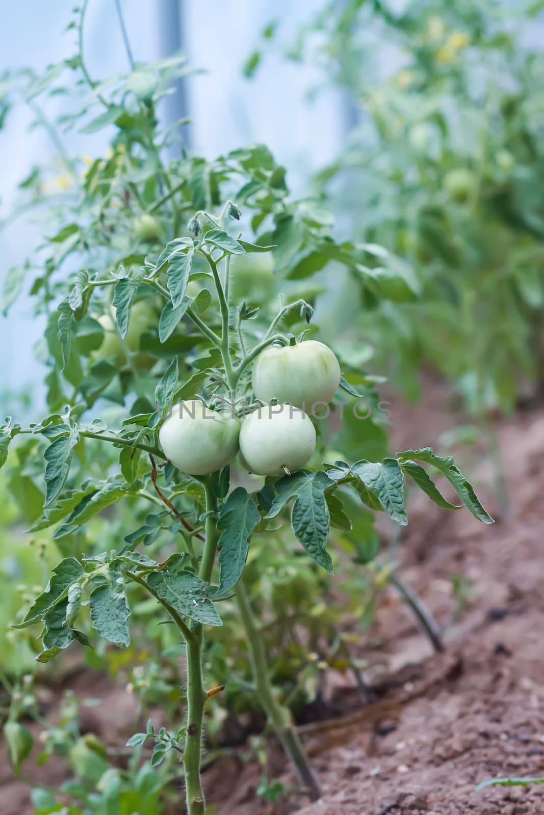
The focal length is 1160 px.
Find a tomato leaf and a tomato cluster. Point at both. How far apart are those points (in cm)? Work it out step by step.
Tomato leaf: pixel (235, 537), depth ≈ 79.7 cm
Tomato cluster: pixel (263, 426), depth ≈ 78.9 cm
Offset in the image plane ≈ 7.9 cm
Depth offset = 79.7 - 78.9 = 0.8 cm
Distance = √(offset in the image plane² + depth offset²) = √(7.9² + 0.8²) = 7.9 cm
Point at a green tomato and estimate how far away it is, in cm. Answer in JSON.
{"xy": [297, 375], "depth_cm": 80.2}
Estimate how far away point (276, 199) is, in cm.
100.8
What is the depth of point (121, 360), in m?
1.04
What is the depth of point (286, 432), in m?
0.78
